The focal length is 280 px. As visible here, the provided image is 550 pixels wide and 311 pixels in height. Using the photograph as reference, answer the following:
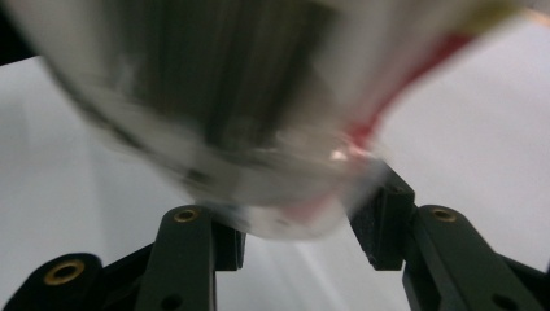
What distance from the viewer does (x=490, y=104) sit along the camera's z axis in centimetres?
21.5

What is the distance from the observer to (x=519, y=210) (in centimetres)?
15.8

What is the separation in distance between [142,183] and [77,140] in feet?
0.246

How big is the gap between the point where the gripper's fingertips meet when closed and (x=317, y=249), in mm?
59

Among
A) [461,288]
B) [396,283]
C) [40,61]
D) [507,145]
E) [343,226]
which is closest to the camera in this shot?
[461,288]

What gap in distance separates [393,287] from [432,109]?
0.462ft

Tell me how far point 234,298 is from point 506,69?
0.929 ft

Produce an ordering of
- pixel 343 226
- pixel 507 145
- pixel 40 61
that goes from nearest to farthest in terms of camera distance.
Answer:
pixel 343 226, pixel 507 145, pixel 40 61

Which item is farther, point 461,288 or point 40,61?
point 40,61

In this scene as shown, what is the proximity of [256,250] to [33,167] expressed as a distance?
17.3cm

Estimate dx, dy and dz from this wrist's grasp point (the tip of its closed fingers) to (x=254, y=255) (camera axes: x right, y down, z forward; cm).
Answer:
(-1.9, 4.7, 3.7)

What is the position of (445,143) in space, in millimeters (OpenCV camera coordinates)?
(117, -8, 192)

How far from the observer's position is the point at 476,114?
20.8 cm

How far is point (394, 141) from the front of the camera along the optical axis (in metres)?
0.195

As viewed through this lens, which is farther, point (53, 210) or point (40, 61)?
point (40, 61)

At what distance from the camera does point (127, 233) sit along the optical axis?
0.162 m

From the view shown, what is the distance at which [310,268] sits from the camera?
0.470ft

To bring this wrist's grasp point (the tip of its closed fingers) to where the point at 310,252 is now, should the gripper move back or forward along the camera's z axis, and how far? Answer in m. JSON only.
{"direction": "forward", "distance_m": 0.036}

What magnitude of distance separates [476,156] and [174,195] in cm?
19.7

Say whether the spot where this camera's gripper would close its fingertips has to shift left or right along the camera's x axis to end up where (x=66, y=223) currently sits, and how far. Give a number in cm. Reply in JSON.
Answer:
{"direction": "left", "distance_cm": 13.4}

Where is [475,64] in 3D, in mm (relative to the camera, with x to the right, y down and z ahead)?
(179, -81, 249)

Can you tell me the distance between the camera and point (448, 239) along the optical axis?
61 mm

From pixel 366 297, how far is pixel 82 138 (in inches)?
8.74

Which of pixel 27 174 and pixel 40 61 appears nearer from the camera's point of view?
pixel 27 174

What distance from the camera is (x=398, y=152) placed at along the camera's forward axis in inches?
7.44

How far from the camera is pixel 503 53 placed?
257 mm

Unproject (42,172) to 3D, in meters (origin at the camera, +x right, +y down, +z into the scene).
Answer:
(-0.161, 0.012, 0.194)
